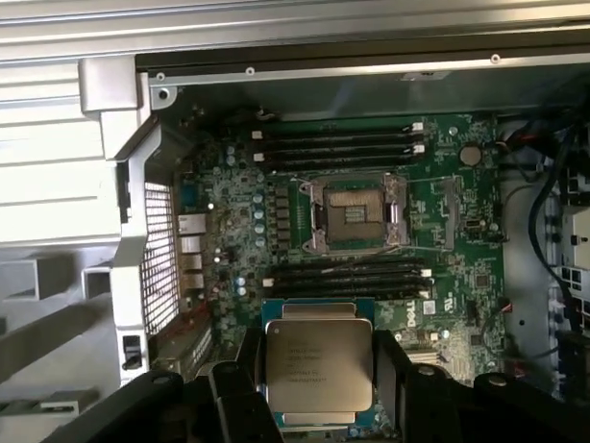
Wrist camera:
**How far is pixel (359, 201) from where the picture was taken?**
approximately 36.2 centimeters

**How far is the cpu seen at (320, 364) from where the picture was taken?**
approximately 13.5 centimeters

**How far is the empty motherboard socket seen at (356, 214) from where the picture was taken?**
approximately 36.3 centimeters

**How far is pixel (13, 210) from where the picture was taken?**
approximately 37.4 centimeters

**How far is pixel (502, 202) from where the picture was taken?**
approximately 38.3 centimeters

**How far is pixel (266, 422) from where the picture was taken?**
approximately 7.8 centimeters

